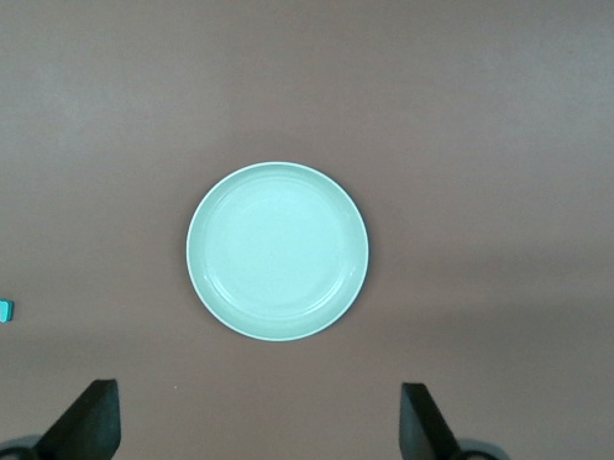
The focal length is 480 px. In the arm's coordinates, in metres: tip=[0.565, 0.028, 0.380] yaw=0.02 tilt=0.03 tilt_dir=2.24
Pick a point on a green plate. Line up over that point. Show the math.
Green plate: at (277, 249)
Where the gripper would land: (289, 241)
Gap right in the image ≈ -0.013 m
Gap up in the image ≈ -0.009 m
Image right, in the arm's axes = (cos(yaw), sin(yaw)) = (cos(0.02), sin(0.02)) = (1.000, 0.020)
Image up, in the arm's axes = (-sin(yaw), cos(yaw)) = (-0.020, 1.000)
Move = gap right · image right + gap up · image up = -0.013 · (1.000, 0.020) + (-0.009) · (-0.020, 1.000) = (-0.013, -0.009) m
Goal = tip + move = (0.565, 0.028) + (-0.013, -0.009) = (0.552, 0.019) m
Length of the move = √((-0.013)² + (-0.009)²) = 0.016 m
Lined up already (within 0.02 m)? 0.016 < 0.02, so yes
